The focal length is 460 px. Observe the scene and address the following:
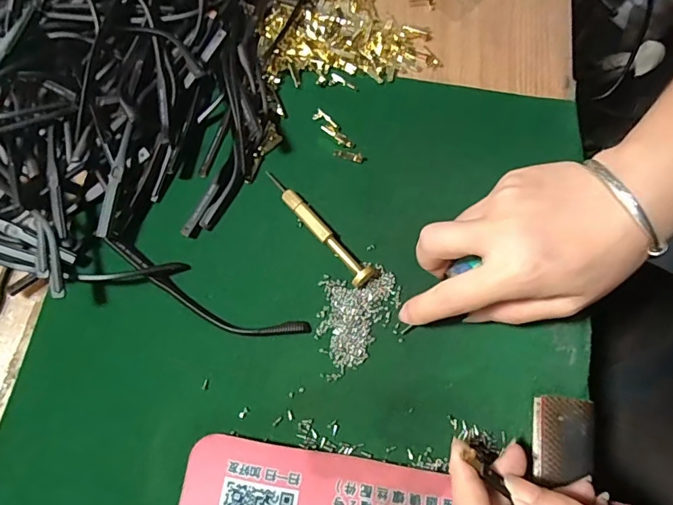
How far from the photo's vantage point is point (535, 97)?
1.049 ft

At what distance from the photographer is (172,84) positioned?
0.970 feet

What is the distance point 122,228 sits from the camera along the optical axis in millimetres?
277

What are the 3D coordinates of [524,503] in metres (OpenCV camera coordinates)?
(0.086, 0.115, 0.210)

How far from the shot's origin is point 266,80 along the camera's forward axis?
1.021 ft

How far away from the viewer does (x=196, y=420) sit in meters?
0.248

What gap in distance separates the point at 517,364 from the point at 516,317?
1.36 inches

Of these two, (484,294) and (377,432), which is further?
(377,432)

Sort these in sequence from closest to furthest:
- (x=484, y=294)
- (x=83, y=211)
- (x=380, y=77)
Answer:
(x=484, y=294)
(x=83, y=211)
(x=380, y=77)

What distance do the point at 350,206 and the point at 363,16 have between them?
0.498 feet

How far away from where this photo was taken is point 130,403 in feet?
0.832

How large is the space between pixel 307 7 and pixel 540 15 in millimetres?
177

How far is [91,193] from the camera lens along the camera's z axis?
281 mm

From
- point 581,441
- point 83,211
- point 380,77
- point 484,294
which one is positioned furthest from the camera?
point 380,77

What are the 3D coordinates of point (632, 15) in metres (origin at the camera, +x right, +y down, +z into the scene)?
(0.731, -0.586, 1.139)

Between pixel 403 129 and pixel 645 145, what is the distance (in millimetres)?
139

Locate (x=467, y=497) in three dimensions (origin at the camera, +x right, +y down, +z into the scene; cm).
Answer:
(5.7, 10.7, 20.1)

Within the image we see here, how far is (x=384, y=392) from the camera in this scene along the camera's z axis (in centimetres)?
25.7

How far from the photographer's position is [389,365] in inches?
10.29

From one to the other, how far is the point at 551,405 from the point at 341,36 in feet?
0.896

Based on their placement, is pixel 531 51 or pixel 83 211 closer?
pixel 83 211

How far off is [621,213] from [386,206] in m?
0.127

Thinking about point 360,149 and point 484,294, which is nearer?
point 484,294
